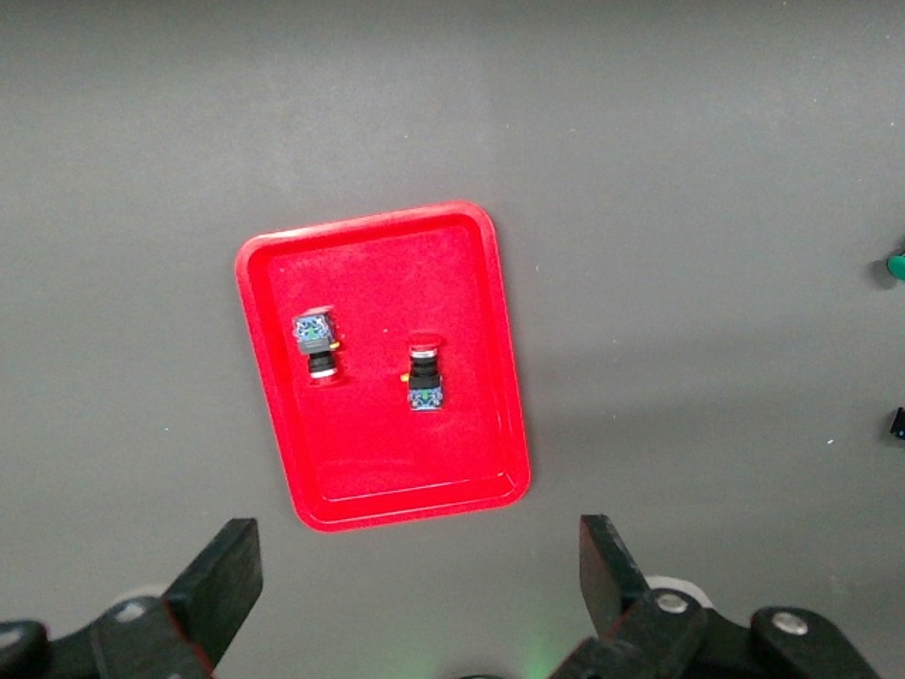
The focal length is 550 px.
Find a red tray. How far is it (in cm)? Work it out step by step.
Location: (369, 460)
Edges: (360, 219), (410, 519)
Span in the image = √((410 − 360)² + (519 − 219)²) = 304 px
True span ≈ 33.1 cm
Distance = focal length × true span ÷ span in the image = 550 × 33.1 ÷ 304 = 59.9 cm
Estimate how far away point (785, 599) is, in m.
0.665
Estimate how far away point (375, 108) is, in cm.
54.5
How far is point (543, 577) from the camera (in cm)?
65.9
